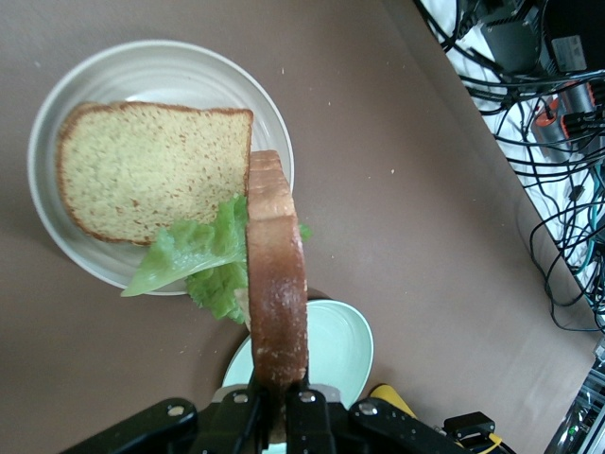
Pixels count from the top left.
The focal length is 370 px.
Next: the surface at column 584, row 367 or the surface at column 387, row 226, which is closer to the camera?
Answer: the surface at column 387, row 226
Next, the distance between the surface at column 83, row 250 and the surface at column 473, row 372.
Answer: ~69.2 centimeters
Give me the range from the camera to the surface at column 208, row 335.
Answer: ~37.6 centimeters
Which is the more distant of the surface at column 558, row 99 and the surface at column 83, row 250?
Answer: the surface at column 558, row 99
Need the farther of the surface at column 473, row 372 and the surface at column 216, row 429 from the camera.
Answer: the surface at column 473, row 372
what is distance between the surface at column 387, row 226 and the surface at column 584, row 367
Answer: ~97.1 centimeters
